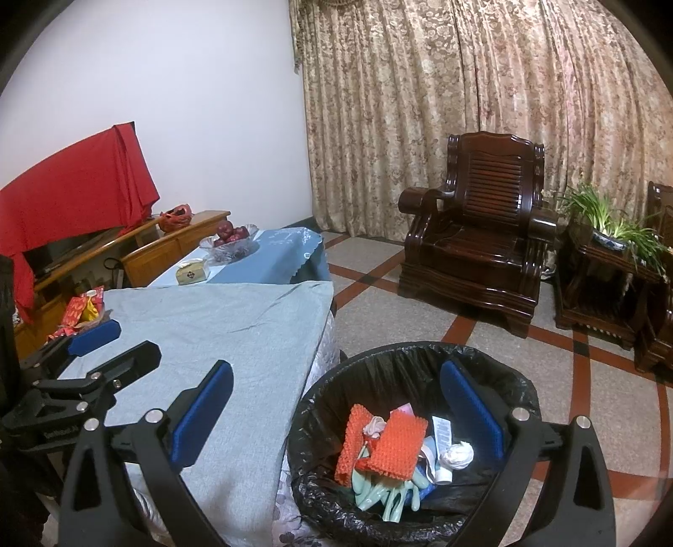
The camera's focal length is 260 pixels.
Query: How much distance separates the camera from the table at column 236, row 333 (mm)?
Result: 556 millimetres
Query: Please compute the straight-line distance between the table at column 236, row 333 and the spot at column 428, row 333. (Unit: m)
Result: 0.950 metres
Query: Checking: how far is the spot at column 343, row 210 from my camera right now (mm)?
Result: 2555 millimetres
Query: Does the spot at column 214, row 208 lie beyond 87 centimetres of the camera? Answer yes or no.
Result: yes
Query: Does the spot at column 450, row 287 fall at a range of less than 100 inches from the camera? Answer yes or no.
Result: yes
